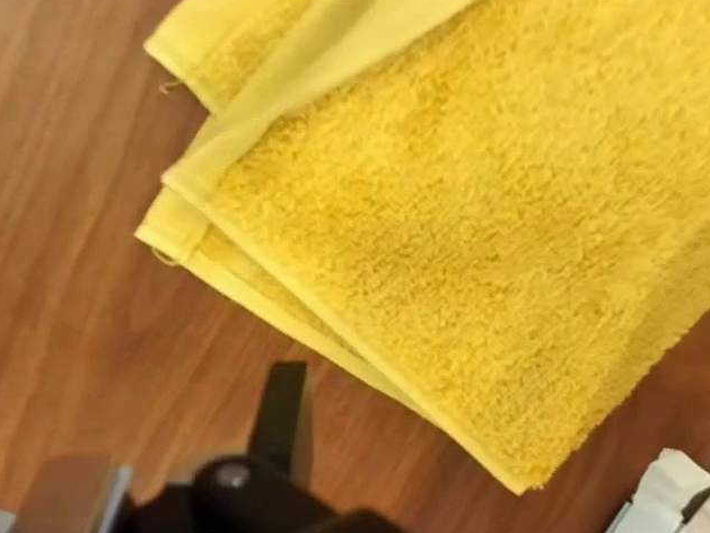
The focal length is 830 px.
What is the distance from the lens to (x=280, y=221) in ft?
0.854

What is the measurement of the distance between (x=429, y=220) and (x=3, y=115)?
0.132 m

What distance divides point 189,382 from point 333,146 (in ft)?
0.314

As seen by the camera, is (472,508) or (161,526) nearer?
(161,526)

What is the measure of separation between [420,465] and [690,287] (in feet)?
0.377

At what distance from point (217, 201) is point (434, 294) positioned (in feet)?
0.245

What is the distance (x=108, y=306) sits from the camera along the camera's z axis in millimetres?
274

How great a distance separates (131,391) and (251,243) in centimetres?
6.9

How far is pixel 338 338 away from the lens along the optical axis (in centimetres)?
28.1

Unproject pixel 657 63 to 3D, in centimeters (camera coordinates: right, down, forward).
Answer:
(9.2, -6.2, 25.0)

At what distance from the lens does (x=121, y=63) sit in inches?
9.96

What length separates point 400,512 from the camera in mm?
307

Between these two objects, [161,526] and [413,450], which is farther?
[413,450]

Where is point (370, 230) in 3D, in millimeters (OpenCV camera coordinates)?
(5, -11, 263)

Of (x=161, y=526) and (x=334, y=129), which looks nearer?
(x=161, y=526)

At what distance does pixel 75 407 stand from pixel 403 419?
113mm

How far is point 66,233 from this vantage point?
26.6cm

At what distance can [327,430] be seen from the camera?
0.297m

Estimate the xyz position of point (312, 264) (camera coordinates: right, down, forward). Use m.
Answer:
(-0.013, 0.000, 0.265)

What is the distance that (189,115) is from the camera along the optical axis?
0.259 metres

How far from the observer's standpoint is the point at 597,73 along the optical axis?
250 mm
